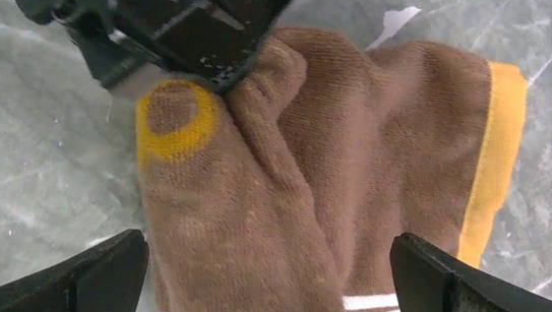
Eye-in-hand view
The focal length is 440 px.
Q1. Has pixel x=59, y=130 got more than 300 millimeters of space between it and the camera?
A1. No

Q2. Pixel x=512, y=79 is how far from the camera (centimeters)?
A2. 18.7

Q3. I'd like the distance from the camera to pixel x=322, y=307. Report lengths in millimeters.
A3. 143

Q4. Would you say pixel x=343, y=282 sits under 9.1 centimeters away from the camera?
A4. No

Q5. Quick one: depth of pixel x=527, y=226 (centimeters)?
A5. 26.6

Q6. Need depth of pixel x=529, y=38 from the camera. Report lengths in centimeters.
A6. 24.1

